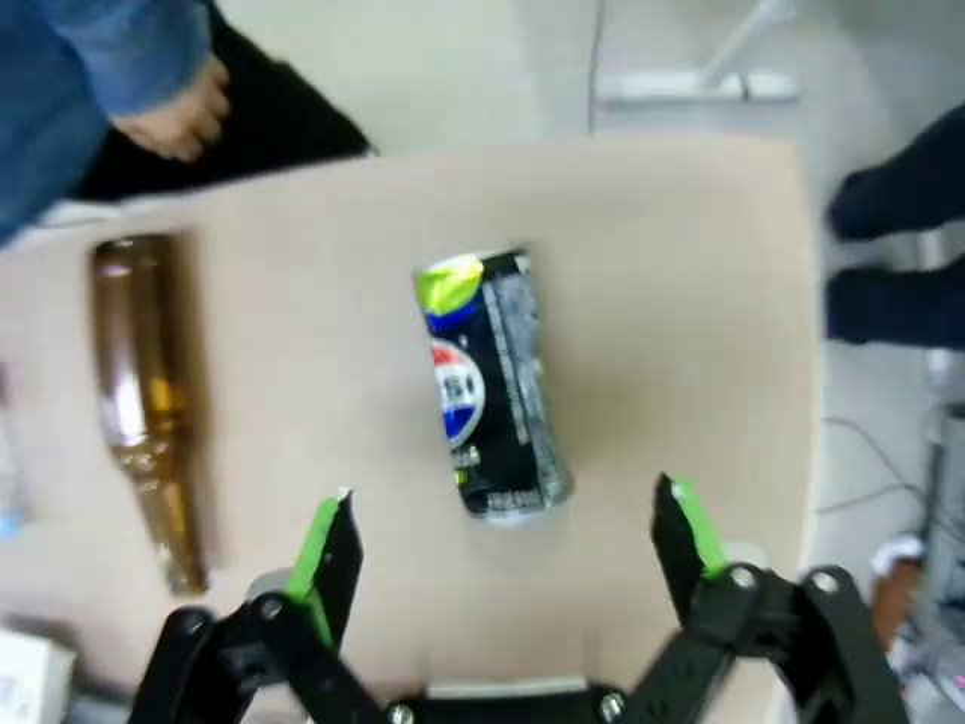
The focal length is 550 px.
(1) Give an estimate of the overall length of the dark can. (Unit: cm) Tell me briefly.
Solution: I'd say 10.8cm.
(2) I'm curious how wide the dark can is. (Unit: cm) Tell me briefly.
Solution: The dark can: about 4.1cm.
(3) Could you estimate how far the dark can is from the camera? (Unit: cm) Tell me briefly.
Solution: The dark can sits about 21.6cm away.
